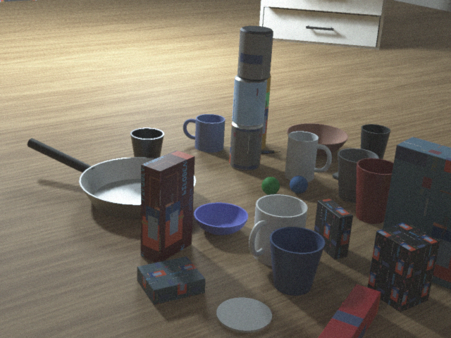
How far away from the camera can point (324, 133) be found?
1.750 m

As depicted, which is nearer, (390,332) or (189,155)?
(390,332)

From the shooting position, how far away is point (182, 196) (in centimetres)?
115.6

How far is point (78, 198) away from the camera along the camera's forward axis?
4.520 ft

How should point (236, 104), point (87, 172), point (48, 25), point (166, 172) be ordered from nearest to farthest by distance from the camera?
point (166, 172)
point (87, 172)
point (236, 104)
point (48, 25)

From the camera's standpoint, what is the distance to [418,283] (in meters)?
1.056

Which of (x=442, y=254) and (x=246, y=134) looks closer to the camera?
(x=442, y=254)

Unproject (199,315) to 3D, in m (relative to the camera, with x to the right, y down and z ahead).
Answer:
(-0.041, 0.227, 1.022)

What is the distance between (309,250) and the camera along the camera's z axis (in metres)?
1.119

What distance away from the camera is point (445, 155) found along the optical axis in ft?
3.562

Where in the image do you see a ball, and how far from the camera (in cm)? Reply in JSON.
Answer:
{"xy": [270, 186], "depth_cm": 141.7}

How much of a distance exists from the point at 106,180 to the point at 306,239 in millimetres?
520

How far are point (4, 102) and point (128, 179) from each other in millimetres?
675

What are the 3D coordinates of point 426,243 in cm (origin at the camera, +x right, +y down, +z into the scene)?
(31.6, 11.8, 103.6)

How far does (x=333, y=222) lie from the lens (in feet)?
3.892

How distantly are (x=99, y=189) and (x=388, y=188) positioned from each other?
1.976 ft

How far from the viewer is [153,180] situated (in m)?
1.101

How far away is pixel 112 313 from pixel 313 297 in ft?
1.068
